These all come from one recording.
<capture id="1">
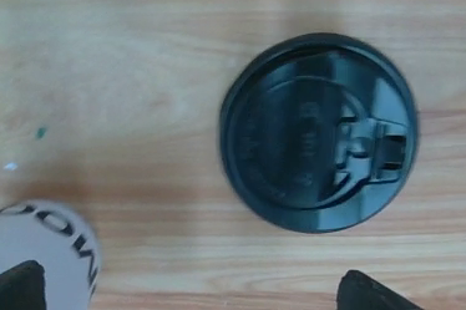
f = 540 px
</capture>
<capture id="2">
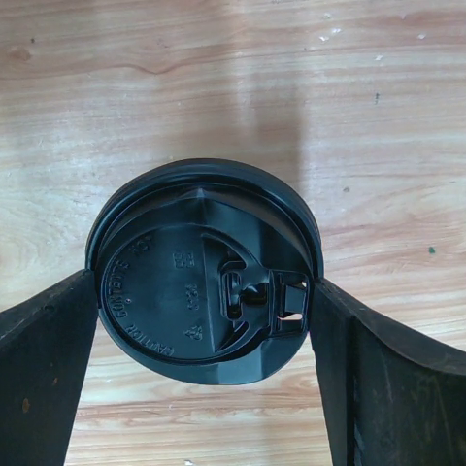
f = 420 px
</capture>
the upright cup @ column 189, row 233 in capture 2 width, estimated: 0.078 metres
